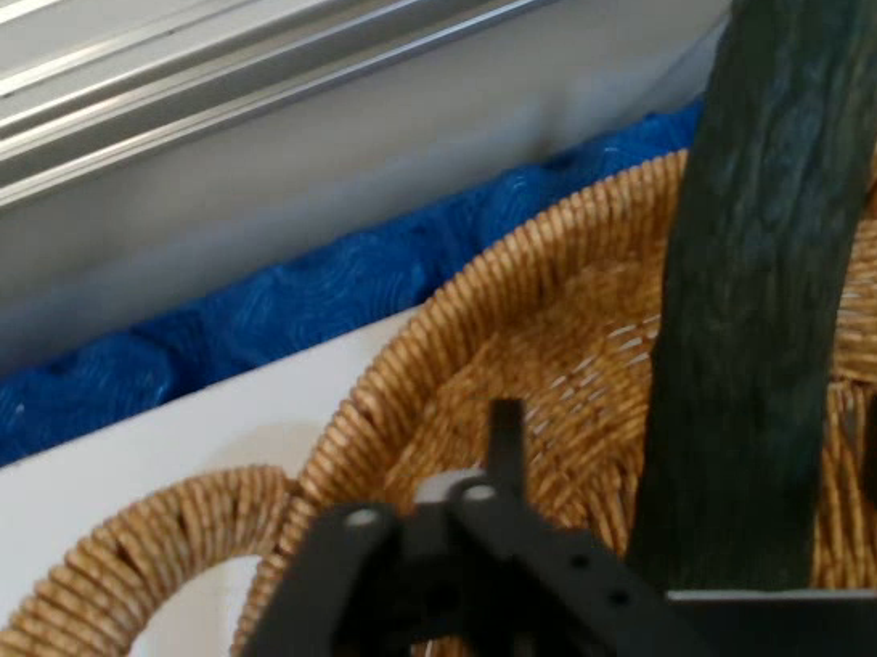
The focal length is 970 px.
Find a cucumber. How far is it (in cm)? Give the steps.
Position in the image: (787, 208)
Opposite edges: (674, 217), (852, 247)
Span in the image = √((852 - 674)² + (247 - 217)²) = 181 px
Real span ≈ 3.4 cm
Distance from the camera = focal length × real span / span in the image = 970 × 3.4 / 181 = 18.2 cm
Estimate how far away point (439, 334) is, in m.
0.22
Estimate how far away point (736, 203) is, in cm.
18.6
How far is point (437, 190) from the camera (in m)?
0.55
